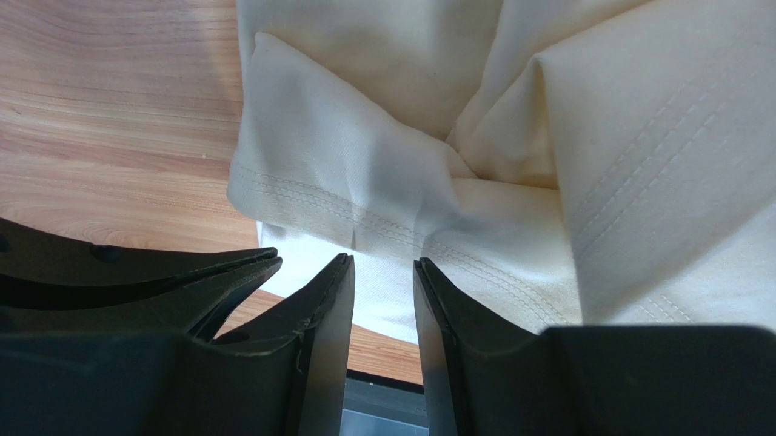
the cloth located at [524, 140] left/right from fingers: right: 42 millimetres
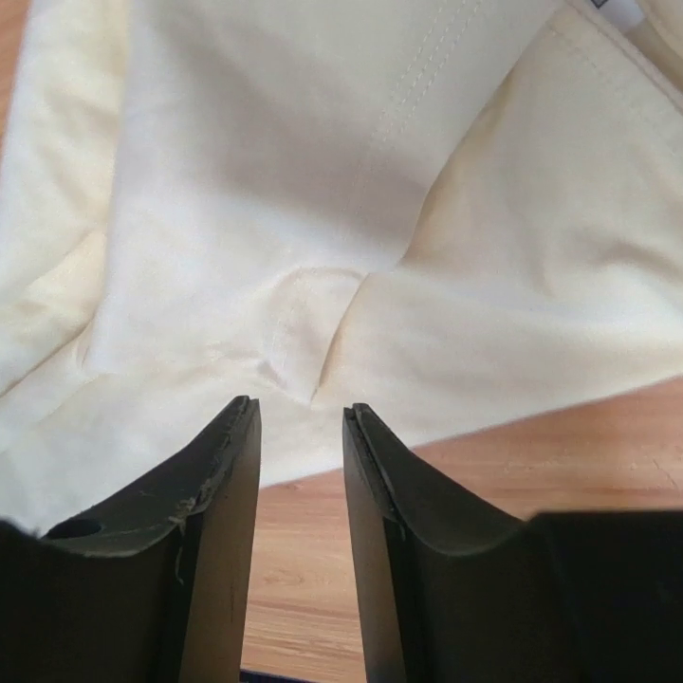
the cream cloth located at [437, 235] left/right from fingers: right: 46 millimetres
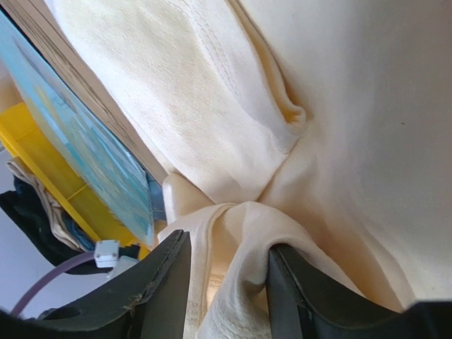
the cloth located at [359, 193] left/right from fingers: right: 44 millimetres
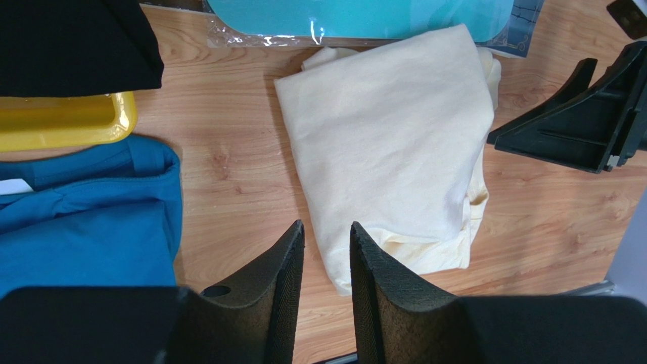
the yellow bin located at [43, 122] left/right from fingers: left: 175 millimetres
